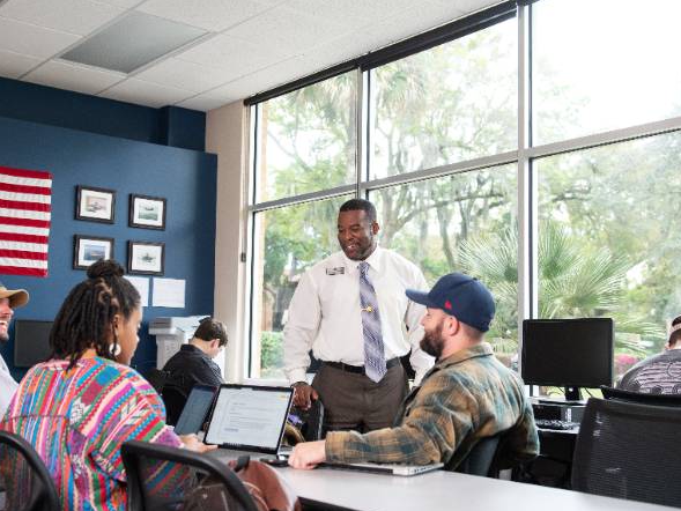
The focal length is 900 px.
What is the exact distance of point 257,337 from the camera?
7415 millimetres

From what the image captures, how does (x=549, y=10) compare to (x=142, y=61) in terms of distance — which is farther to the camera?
(x=142, y=61)

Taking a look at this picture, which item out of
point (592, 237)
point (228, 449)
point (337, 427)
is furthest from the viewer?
point (592, 237)

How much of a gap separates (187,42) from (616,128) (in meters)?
2.89

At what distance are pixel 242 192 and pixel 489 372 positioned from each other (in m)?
5.29

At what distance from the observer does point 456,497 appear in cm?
200

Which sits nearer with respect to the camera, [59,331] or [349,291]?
[59,331]

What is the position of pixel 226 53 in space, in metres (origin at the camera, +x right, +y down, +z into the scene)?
(-0.80, -1.42, 6.32)

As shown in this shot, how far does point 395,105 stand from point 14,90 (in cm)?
308

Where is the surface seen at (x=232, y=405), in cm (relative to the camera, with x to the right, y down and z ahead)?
(-36, 51, 302)

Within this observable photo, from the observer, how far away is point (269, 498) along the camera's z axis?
5.76 ft

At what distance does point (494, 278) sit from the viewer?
17.8ft

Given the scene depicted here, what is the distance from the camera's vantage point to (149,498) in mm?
1736

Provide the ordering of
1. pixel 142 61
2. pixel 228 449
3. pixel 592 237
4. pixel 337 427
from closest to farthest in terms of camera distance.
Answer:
pixel 228 449 → pixel 337 427 → pixel 592 237 → pixel 142 61

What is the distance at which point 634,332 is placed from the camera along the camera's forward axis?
4.77 meters

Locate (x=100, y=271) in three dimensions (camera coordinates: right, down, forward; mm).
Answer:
(-646, 42, 2390)

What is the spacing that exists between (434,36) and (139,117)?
3.00 m

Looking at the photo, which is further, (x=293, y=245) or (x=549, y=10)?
(x=293, y=245)

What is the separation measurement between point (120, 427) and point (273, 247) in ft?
17.7

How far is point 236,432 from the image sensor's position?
2945 mm

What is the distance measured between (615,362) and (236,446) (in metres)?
2.62

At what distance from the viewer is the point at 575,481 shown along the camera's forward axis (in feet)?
8.36

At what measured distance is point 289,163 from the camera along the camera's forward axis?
7.16 meters
